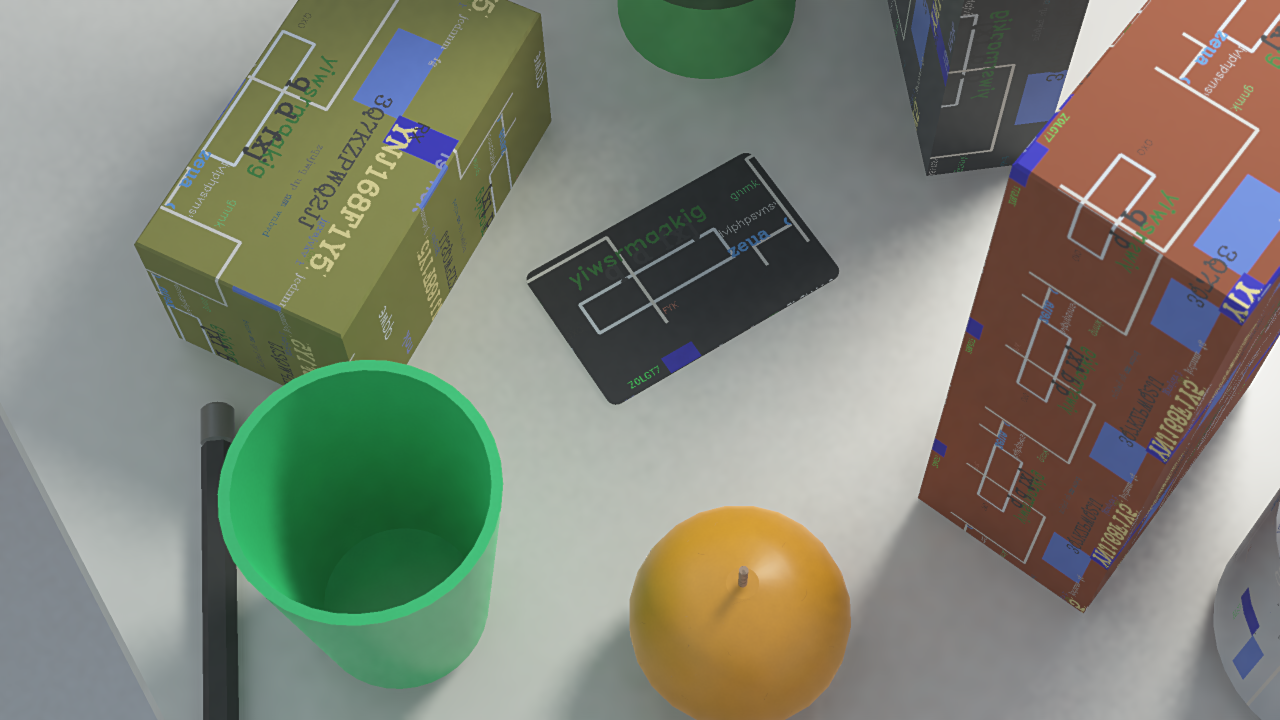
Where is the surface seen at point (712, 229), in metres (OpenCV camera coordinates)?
(0.023, -0.042, 0.677)

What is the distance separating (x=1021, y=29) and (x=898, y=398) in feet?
0.388

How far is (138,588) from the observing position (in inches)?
24.76

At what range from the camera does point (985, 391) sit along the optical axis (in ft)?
1.809

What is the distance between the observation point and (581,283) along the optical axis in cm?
66.9

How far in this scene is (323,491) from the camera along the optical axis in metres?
0.597

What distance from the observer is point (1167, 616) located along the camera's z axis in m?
0.621

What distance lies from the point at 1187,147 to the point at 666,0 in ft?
0.801

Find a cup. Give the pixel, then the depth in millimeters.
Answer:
[369, 516], 622 millimeters

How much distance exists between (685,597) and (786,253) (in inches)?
5.78

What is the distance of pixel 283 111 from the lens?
625 mm

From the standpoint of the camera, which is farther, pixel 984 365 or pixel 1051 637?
pixel 1051 637

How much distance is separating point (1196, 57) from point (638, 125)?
25.8 cm

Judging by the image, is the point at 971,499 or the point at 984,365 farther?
the point at 971,499

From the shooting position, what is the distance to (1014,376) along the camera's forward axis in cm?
53.4

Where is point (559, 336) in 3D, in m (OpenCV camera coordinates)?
(-0.025, -0.007, 0.662)

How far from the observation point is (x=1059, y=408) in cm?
53.1

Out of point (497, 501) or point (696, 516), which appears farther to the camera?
point (696, 516)
